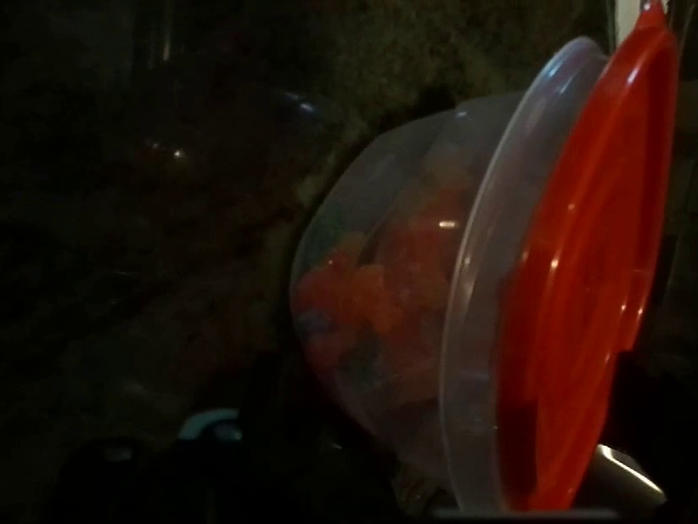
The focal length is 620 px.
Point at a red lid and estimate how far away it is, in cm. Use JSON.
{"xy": [545, 359], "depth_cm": 15.8}
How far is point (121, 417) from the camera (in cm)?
17.5
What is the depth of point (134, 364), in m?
0.175
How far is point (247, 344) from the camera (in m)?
0.214
